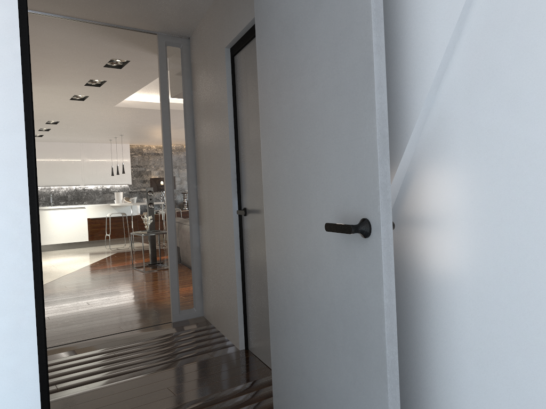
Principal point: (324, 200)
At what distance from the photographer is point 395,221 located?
1.58 metres

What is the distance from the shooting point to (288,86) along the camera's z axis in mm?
1854

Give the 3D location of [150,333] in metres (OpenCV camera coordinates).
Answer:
(-1.40, 1.07, 3.77)

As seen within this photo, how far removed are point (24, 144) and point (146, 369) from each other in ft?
6.22

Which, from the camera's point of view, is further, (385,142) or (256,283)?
(256,283)

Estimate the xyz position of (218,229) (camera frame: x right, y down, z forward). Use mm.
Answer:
(-819, 231, 3616)

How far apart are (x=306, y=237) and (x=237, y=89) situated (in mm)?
1755

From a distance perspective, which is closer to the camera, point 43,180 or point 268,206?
point 268,206

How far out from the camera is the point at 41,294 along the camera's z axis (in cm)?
160

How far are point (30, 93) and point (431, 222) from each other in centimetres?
139

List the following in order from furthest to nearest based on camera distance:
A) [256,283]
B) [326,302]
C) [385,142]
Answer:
[256,283] → [326,302] → [385,142]

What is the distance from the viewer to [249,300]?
3190 mm

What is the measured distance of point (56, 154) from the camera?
11.0m

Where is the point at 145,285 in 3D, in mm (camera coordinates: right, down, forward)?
(-2237, 1072, 5848)

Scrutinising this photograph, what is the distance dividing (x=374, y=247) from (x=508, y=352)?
45 centimetres

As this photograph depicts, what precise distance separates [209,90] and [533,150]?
3009 millimetres

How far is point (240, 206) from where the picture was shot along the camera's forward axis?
324 cm

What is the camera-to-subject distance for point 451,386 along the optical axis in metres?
1.37

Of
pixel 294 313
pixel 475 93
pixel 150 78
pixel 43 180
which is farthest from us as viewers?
pixel 43 180

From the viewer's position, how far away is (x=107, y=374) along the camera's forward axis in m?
2.92

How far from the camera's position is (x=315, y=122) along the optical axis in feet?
5.46

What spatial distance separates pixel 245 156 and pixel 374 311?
1949mm

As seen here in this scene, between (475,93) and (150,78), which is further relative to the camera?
(150,78)
